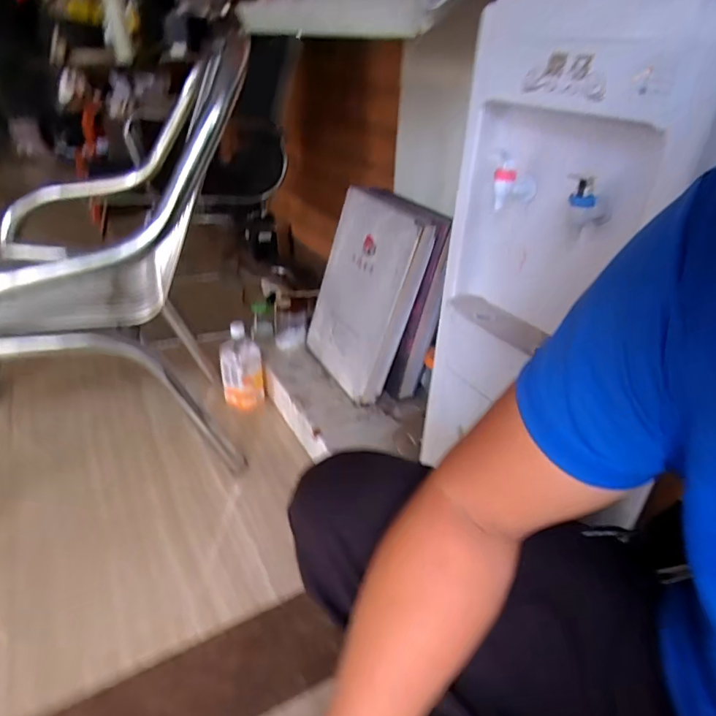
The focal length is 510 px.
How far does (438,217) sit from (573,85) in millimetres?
564

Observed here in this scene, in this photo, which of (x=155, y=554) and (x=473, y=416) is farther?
(x=155, y=554)

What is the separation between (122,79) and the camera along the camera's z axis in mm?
1665

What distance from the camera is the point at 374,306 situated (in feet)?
3.587

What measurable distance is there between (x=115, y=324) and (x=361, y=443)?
517mm

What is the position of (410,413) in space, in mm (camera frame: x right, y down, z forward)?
(118, 126, 1153)

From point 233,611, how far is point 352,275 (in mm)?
748

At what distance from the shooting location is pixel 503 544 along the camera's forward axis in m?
0.366

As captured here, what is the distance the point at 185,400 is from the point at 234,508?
244mm

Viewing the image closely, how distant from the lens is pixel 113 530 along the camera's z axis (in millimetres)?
970

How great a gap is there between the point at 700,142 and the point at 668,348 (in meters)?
0.310

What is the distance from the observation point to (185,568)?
946 millimetres

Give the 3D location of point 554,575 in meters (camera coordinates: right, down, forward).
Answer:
(0.167, 0.185, 0.434)

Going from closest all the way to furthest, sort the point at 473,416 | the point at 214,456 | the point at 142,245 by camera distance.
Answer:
the point at 142,245, the point at 473,416, the point at 214,456

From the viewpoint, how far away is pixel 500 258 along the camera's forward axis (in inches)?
26.12

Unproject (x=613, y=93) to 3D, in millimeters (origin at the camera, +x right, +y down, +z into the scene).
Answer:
(228, -236, 455)

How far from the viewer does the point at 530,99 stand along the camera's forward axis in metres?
0.528

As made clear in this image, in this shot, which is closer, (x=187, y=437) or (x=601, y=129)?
(x=601, y=129)

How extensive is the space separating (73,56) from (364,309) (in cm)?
132.6

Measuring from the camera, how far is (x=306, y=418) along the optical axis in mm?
1095

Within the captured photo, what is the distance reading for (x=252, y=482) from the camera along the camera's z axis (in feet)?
3.437

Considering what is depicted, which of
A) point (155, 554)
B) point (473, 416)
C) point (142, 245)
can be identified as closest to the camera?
point (142, 245)

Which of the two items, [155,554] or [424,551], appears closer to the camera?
[424,551]
